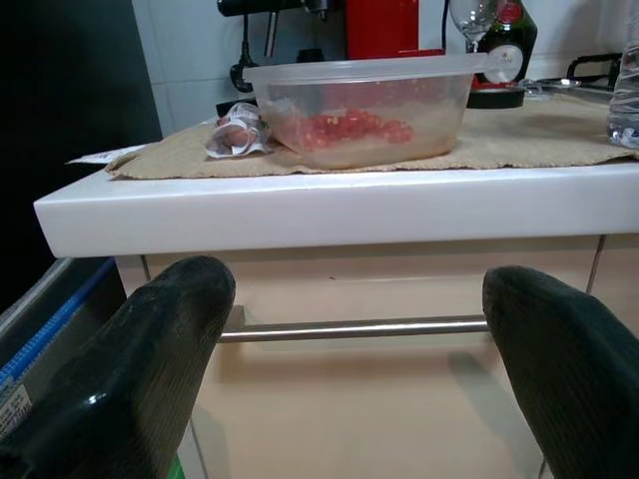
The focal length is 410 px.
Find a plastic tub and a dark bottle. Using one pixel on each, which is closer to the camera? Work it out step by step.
Plastic tub: pixel (360, 114), depth: about 23.2 cm
Dark bottle: pixel (509, 42), depth: about 60.5 cm
Depths: 23.2 < 60.5
Closer to the camera: plastic tub
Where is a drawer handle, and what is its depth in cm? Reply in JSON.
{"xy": [245, 329], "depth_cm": 26.2}
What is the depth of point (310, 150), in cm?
24.7
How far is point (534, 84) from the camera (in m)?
0.610
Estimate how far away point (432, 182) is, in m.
0.226
